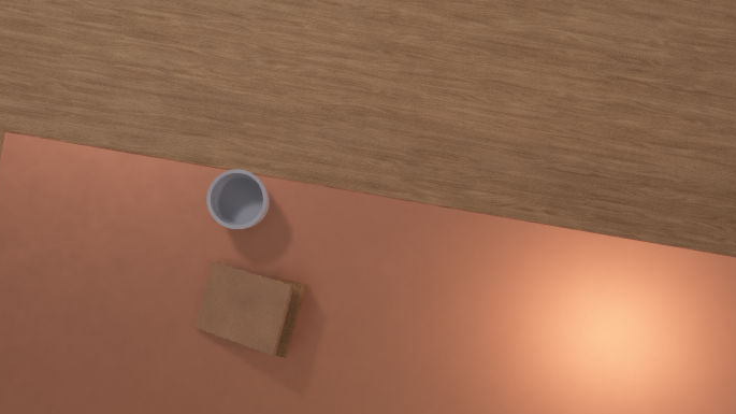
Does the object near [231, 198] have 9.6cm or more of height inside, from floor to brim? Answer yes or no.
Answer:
no
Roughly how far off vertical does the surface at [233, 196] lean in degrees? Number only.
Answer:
90
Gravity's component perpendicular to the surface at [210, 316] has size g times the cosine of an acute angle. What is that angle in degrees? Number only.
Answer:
28
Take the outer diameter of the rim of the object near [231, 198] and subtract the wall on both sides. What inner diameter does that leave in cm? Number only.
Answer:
6.8
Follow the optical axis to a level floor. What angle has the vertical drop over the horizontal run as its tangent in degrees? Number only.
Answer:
87
